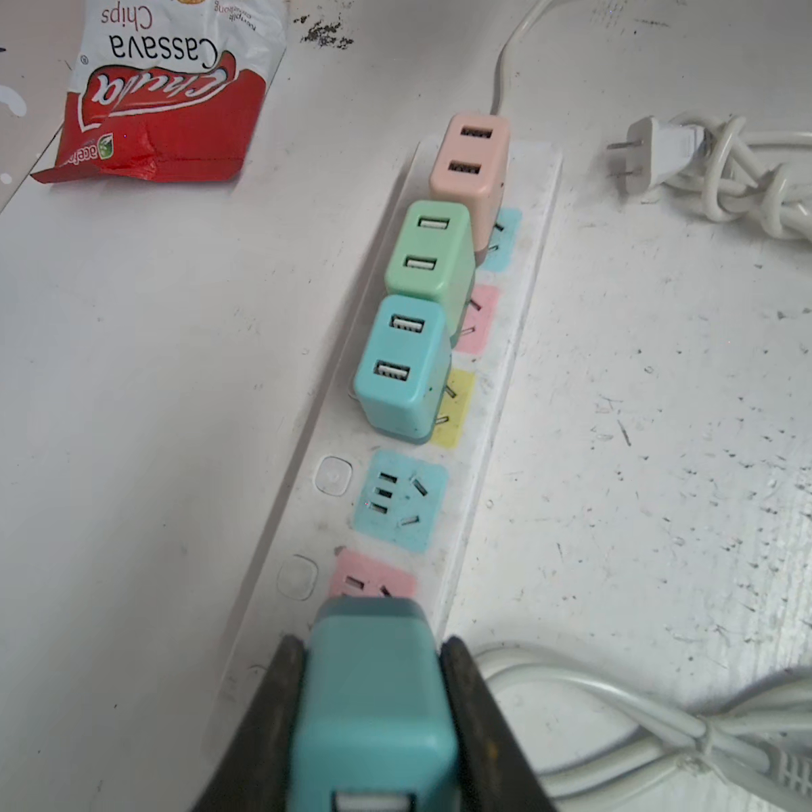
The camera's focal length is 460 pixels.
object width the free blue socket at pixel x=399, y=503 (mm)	34
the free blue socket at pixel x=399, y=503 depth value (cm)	19
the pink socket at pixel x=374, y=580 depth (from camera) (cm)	18
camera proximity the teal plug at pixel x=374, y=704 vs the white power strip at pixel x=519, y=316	teal plug
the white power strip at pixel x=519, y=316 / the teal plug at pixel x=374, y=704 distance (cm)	17
